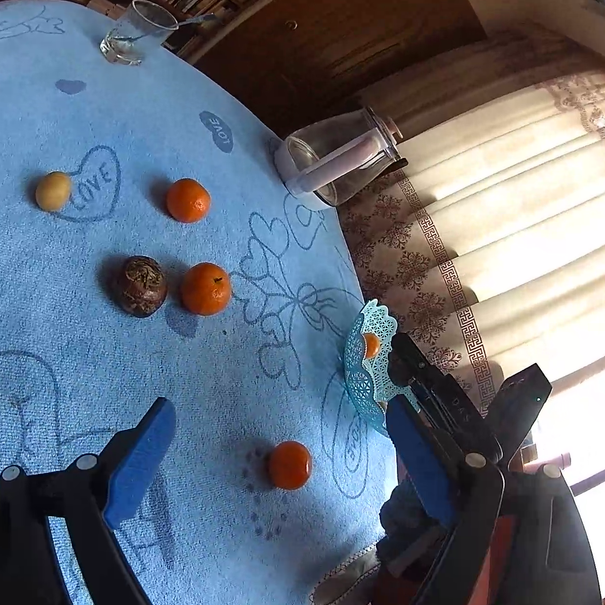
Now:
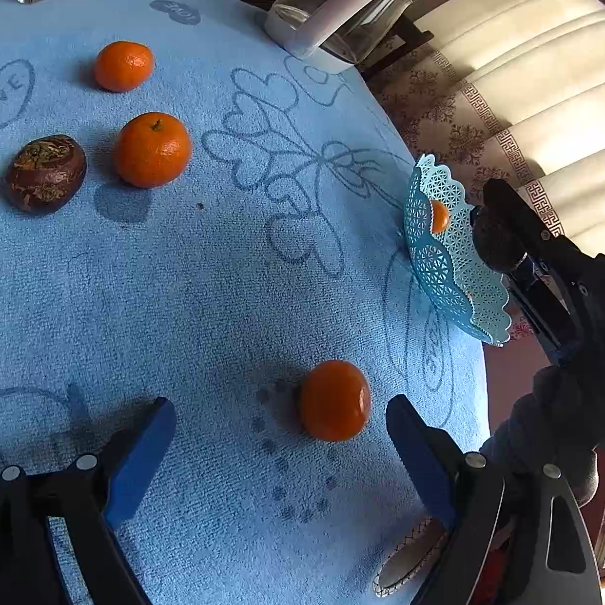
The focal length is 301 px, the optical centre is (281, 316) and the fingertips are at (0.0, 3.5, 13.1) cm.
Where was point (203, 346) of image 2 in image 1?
[220, 423]
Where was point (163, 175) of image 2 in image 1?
[210, 310]
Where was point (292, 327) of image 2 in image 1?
[267, 418]
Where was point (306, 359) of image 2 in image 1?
[273, 439]
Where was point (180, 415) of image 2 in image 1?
[206, 460]
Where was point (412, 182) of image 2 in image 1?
[355, 324]
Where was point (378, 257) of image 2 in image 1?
[322, 376]
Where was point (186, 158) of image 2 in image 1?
[226, 303]
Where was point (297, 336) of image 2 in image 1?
[269, 424]
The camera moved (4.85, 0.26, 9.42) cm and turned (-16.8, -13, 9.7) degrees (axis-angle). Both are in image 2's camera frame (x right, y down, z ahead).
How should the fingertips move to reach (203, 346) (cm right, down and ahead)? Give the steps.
In image 1: (220, 423)
Lens distortion: small
With the camera's turn undone = (220, 423) rotated by (16.8, 13, -9.7) degrees = (301, 332)
Parallax in x = 301 - 203 = 98 px
Pixels from centre = 301 - 281 = 20 px
Depth = (focal length * move right - pixels from centre * move ahead) / parallax = (301 * 4.85 - 20 * 9.42) / 98 = (1459.85 - 188.4) / 98 = 1271.45 / 98 = 13.0 cm
Right of the camera = (x - centre x) * depth / focal length = (203 - 281) * 13.0 / 301 = -3.4 cm
Down from the camera = (y - centre y) * depth / focal length = (346 - 316) * 13.0 / 301 = 1.3 cm
From the fingertips = (right, down, depth) - fingertips = (-3.4, 1.3, 13.0) - (0.0, 3.5, 13.1) = (-3.4, -2.2, -0.1) cm
Between the fingers? no
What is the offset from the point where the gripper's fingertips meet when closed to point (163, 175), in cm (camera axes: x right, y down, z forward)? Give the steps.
In image 1: (210, 310)
Lens distortion: too large to triangulate
Depth by eye: about 12.0 cm
Right of the camera: about -5.4 cm
Down from the camera: about -6.5 cm
From the fingertips = (right, down, depth) - fingertips = (-5.4, -6.5, 12.0) - (0.0, 3.5, 13.1) = (-5.4, -10.0, -1.1) cm
Between the fingers? no
